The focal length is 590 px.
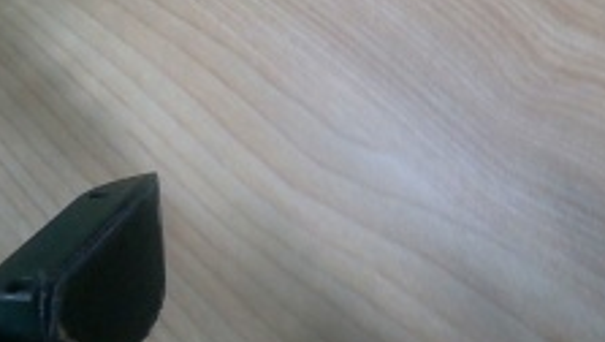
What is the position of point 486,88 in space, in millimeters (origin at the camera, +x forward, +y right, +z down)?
(155, 49, -22)

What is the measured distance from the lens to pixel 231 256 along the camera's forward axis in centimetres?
14.6

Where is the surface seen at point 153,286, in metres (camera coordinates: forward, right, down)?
(0.092, -0.023, 0.018)

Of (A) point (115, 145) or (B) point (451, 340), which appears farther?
(A) point (115, 145)

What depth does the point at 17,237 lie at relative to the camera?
161mm

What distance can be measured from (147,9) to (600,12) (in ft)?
0.446

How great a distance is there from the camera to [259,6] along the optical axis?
0.184 metres

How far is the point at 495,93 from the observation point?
0.503ft

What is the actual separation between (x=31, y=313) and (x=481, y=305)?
0.096 metres

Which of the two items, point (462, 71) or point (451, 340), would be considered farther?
point (462, 71)

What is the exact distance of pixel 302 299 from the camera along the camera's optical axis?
138 mm

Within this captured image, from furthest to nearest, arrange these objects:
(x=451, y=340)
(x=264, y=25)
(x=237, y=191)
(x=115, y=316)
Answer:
(x=264, y=25) > (x=237, y=191) > (x=451, y=340) > (x=115, y=316)

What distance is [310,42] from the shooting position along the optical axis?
0.174 m

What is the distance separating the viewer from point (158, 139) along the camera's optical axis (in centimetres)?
16.7

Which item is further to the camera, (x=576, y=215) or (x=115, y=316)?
(x=576, y=215)

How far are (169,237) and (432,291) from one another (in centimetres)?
6.7

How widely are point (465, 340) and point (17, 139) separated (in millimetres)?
138

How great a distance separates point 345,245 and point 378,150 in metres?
0.027

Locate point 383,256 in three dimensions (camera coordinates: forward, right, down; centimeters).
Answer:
(13.9, 1.9, 2.0)

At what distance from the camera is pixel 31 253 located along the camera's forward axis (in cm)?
7.1

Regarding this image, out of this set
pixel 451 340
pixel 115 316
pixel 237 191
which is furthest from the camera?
pixel 237 191

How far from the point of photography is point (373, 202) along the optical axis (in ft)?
0.479

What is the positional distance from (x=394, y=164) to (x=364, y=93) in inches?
0.93
